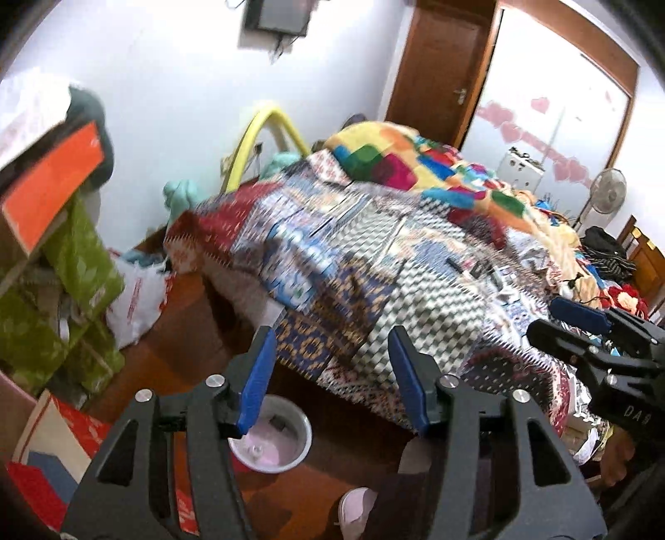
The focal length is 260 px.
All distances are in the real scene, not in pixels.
Based on this photo, what's the distance between the spot at pixel <240, 147> and the spot at pixel <277, 186>? 0.827 metres
Range to the spot at pixel <240, 147>? That's 1.130 metres.
Camera distance of the spot at pixel <325, 262>? 0.433 metres or so.
Is the spot at pixel <381, 117> farther from the camera than the spot at pixel <311, 214>, or is it the other way around? I think the spot at pixel <381, 117>.
How far is the spot at pixel <541, 269> from me, looking through this camera? I'd say 0.597 metres.
From where this photo was taken, how far away is the spot at pixel <277, 186>? Close to 0.521 metres.
0.3 metres — is the spot at pixel <527, 276> closer than that to the camera? no
